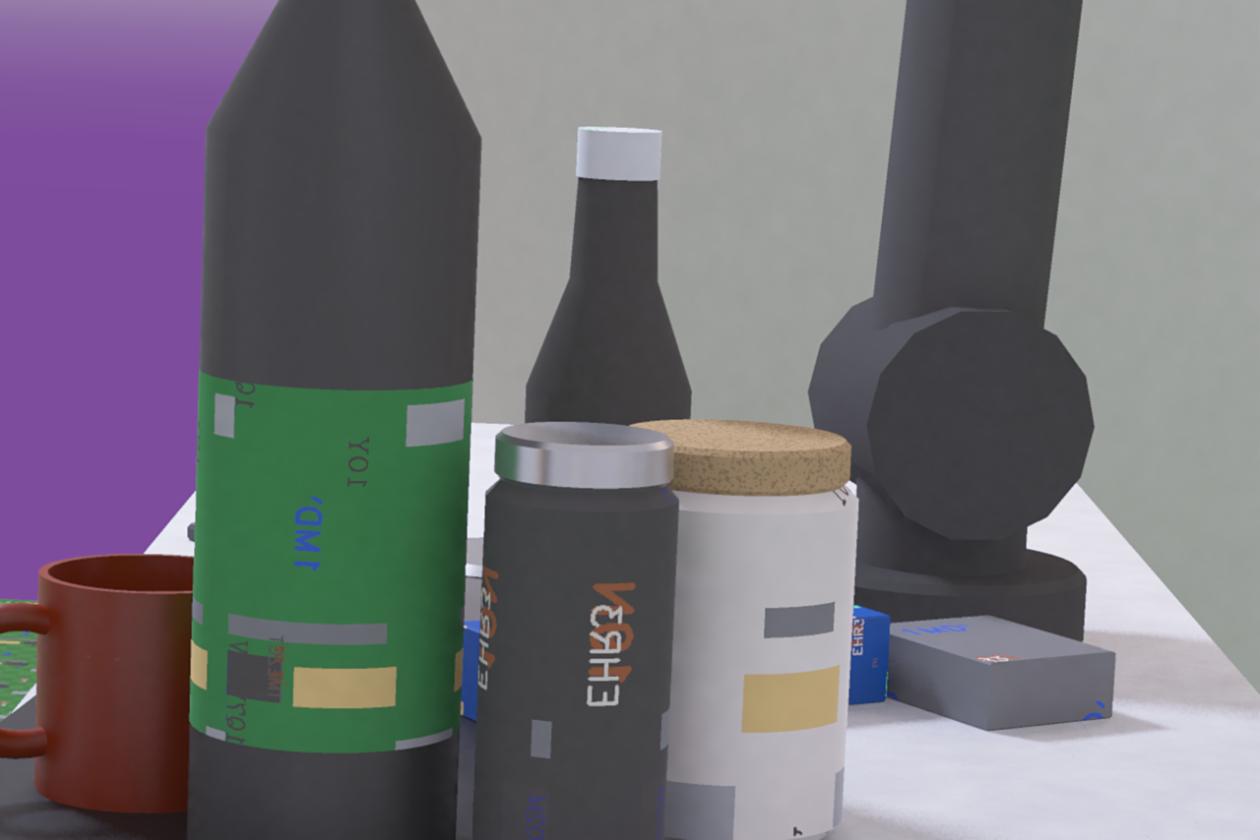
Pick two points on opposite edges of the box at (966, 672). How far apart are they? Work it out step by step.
True size ≈ 9.0 cm
Edge pixels: (888, 668), (1113, 680)
Apparent size = √((1113 − 888)² + (680 − 668)²) = 225 px
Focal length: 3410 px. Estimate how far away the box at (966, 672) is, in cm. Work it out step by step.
Depth = focal length × true size ÷ apparent size = 3410 × 9.0 ÷ 225 = 136.4 cm
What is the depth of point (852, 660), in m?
1.359
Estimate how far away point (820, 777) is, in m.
1.129
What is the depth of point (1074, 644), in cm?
137.1
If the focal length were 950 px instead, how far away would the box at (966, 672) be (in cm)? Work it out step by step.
Depth = focal length × true size ÷ apparent size = 950 × 9.0 ÷ 225 = 38.0 cm
